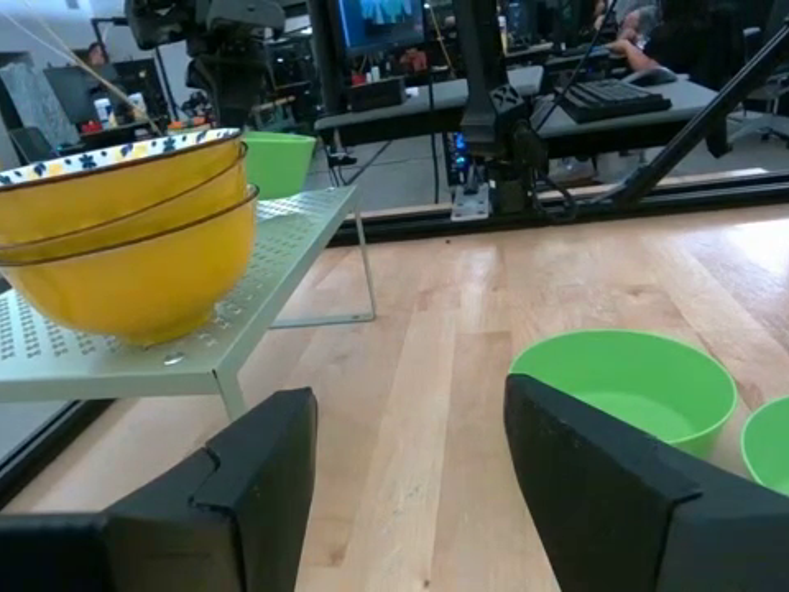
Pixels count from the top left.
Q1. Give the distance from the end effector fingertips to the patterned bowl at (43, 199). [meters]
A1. 0.149

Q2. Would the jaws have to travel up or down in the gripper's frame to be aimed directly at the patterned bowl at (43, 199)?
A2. up

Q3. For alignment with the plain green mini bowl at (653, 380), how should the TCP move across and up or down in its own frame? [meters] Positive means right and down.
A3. 0.180, 0.109

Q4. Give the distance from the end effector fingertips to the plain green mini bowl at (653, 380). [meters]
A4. 0.295

